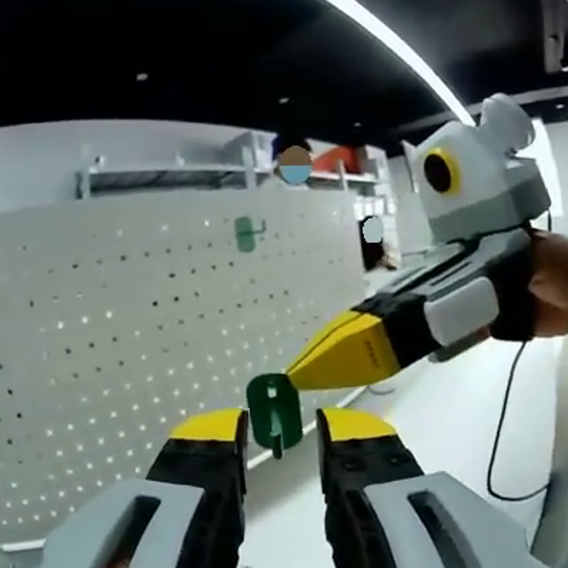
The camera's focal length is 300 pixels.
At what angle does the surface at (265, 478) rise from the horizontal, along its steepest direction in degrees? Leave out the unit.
0
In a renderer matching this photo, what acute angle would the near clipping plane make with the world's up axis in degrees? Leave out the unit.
9
